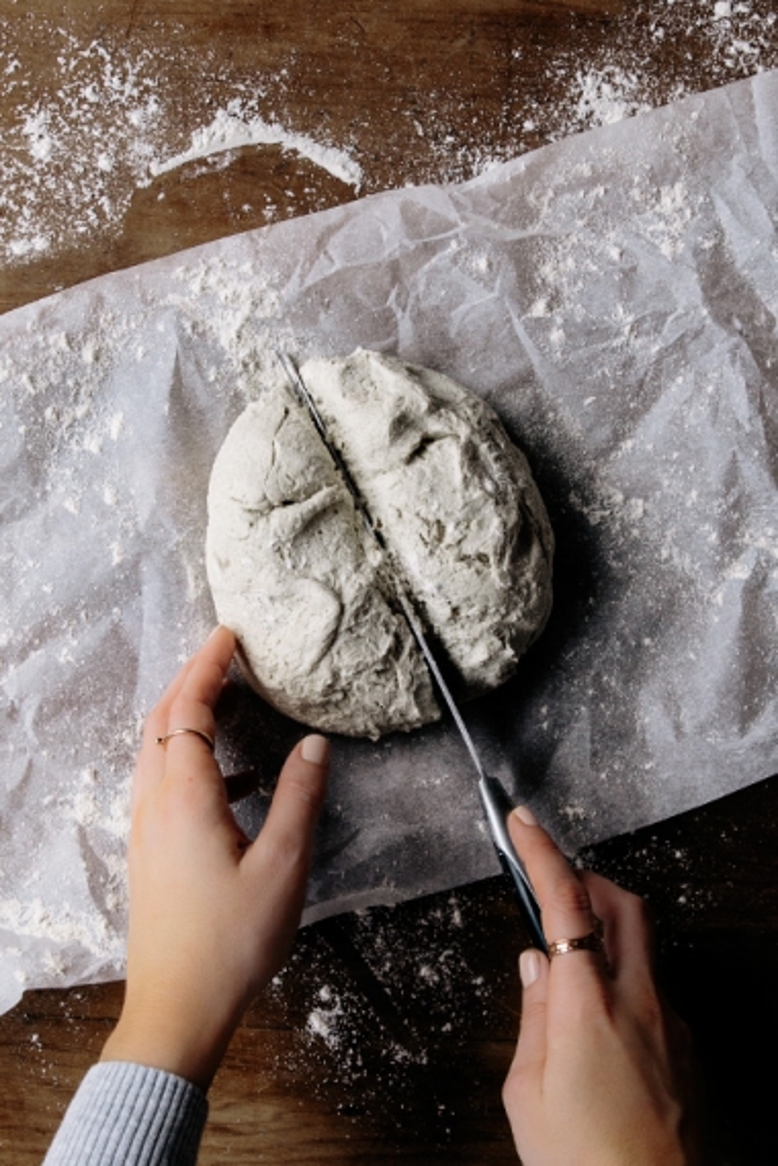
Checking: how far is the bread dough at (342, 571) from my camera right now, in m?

0.61

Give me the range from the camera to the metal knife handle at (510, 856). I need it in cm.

59

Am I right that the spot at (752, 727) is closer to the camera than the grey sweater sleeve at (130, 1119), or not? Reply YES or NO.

NO

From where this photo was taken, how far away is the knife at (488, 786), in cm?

61

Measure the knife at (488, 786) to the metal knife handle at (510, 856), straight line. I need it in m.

0.03

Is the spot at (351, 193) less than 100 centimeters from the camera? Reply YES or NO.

YES

